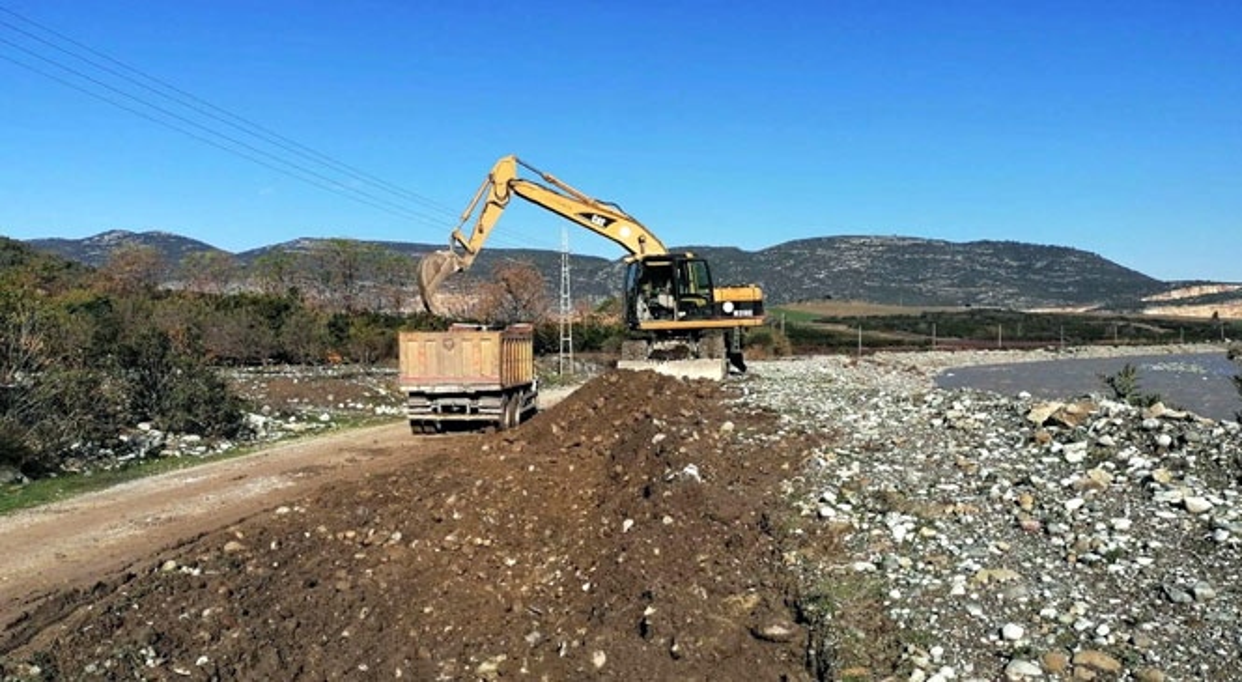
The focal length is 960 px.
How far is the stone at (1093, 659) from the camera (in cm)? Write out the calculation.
Opposite edges: (1073, 655), (1120, 665)
Actual size ≈ 27.9 cm
Size in the image = √((1120 - 1073)² + (665 - 655)²) = 48 px
Depth = focal length · actual size / size in the image = 960 · 27.9 / 48 = 558.0 cm
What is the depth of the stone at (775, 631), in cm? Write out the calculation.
Opposite edges: (751, 631), (798, 631)
Actual size ≈ 32.3 cm
Size in the image = 798 - 751 = 47 px
Depth = focal length · actual size / size in the image = 960 · 32.3 / 47 = 659.7 cm
